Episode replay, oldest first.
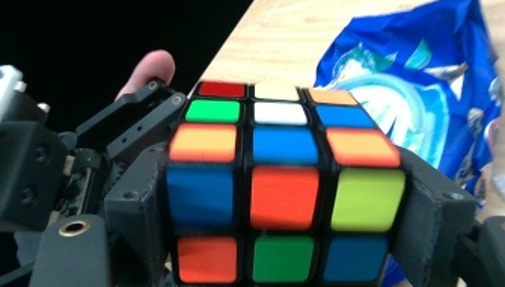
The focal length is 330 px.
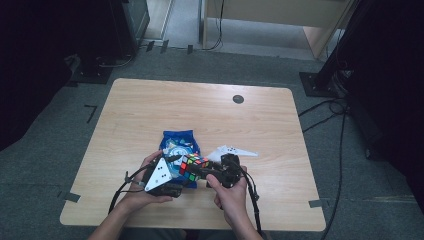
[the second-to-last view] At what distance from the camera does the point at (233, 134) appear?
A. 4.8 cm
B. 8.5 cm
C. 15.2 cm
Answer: B.
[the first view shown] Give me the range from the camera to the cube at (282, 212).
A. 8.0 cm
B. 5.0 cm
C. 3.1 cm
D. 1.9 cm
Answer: A.
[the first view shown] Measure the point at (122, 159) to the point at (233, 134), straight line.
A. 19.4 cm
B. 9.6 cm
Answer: B.
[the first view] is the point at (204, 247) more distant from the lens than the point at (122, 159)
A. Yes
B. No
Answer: B.
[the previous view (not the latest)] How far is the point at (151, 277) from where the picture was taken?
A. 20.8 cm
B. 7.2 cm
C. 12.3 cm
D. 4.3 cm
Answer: B.
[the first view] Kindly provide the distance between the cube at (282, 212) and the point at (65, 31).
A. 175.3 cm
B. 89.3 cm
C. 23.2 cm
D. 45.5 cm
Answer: B.
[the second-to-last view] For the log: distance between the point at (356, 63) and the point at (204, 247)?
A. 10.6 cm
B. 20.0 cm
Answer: B.
